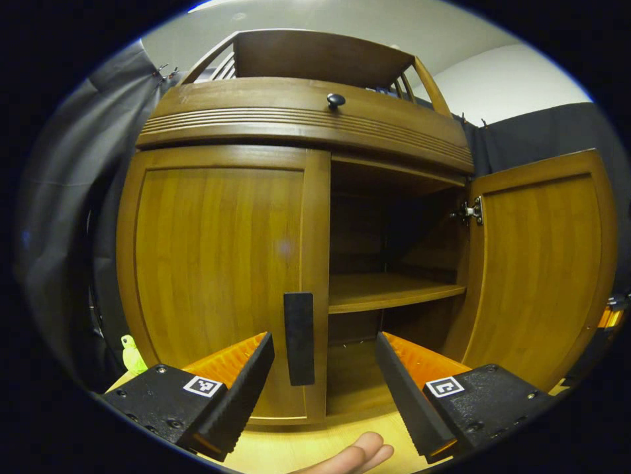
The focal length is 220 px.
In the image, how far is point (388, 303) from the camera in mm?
277

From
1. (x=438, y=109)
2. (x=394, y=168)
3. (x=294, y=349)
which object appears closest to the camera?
(x=294, y=349)

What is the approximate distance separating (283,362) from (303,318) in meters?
0.095

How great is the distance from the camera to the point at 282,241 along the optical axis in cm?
23.0

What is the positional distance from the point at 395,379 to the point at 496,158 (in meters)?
1.351

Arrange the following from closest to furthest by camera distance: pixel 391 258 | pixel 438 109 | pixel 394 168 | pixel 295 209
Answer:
pixel 295 209 → pixel 394 168 → pixel 438 109 → pixel 391 258

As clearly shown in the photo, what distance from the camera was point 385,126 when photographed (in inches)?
10.16

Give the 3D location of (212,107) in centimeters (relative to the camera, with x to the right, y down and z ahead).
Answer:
(-14.4, -20.1, 21.2)

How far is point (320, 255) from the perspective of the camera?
0.236 m

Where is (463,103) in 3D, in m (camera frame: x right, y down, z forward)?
(0.994, -1.058, 0.894)

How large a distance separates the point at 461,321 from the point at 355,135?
41.2cm

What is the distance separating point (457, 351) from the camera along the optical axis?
0.982ft

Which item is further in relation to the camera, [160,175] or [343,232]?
[343,232]

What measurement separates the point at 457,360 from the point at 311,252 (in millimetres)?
401

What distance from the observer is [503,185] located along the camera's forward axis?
0.742ft

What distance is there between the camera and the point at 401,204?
54.8 cm

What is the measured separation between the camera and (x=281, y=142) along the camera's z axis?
23.4 centimetres

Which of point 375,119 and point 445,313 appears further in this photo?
point 445,313

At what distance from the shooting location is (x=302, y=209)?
23.6 centimetres

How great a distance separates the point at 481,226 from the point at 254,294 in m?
0.365

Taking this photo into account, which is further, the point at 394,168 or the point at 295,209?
the point at 394,168

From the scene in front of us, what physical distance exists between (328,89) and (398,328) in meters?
0.694

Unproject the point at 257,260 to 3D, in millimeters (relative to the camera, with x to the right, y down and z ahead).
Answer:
(-63, 29, 223)
